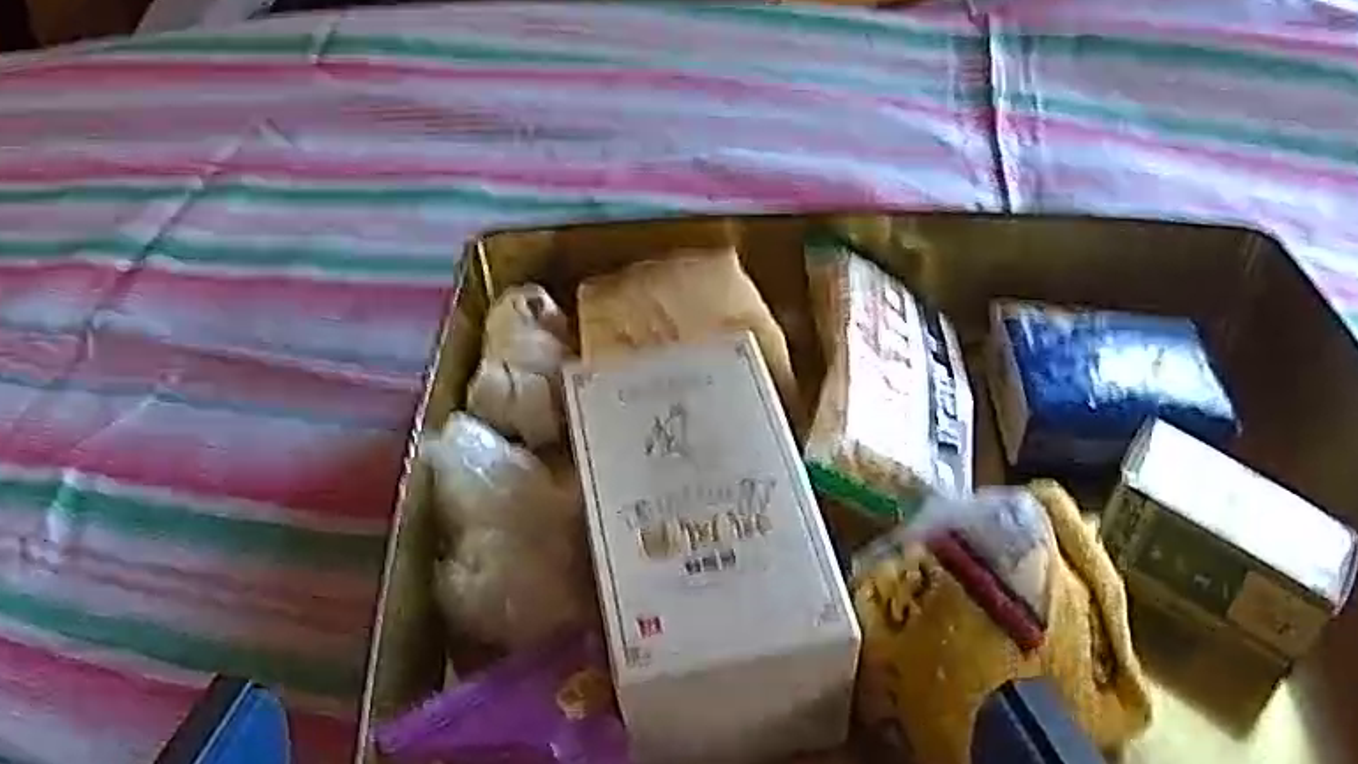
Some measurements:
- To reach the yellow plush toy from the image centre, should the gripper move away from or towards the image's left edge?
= away from
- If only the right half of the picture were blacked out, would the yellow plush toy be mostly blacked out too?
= yes
